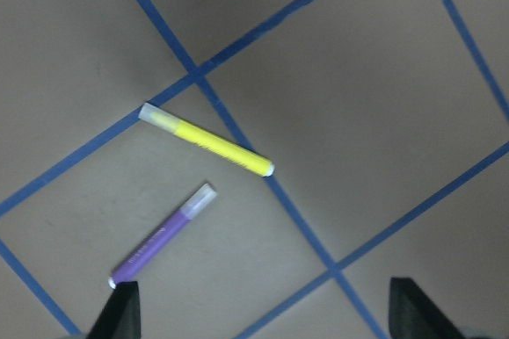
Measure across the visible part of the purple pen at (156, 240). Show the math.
Actual span ≈ 13.2 cm
Edges: (111, 286), (211, 186)
Apparent span = sqrt((211 - 111)^2 + (286 - 186)^2) = 141 px
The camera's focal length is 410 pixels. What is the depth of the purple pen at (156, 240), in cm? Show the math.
Depth = focal length * actual span / apparent span = 410 * 13.2 / 141 = 38.4 cm
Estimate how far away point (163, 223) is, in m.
0.379
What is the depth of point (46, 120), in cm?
35.7
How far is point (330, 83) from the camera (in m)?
0.381
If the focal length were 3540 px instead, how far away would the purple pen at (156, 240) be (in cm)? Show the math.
Depth = focal length * actual span / apparent span = 3540 * 13.2 / 141 = 331.4 cm
